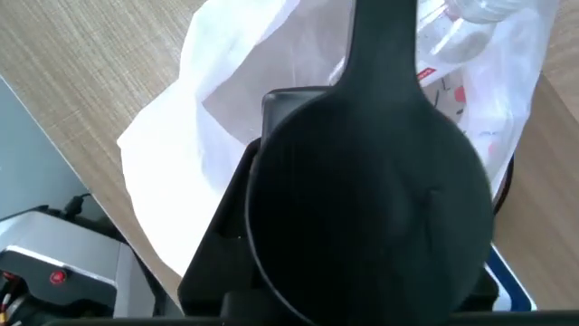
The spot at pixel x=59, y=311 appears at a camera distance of 73.7 cm.
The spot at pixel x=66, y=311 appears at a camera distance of 74.1 cm.
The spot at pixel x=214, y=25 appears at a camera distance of 20.2 cm.
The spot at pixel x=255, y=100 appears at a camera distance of 26.4 cm.
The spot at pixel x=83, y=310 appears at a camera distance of 75.6 cm.
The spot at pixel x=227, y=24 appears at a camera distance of 20.6 cm.
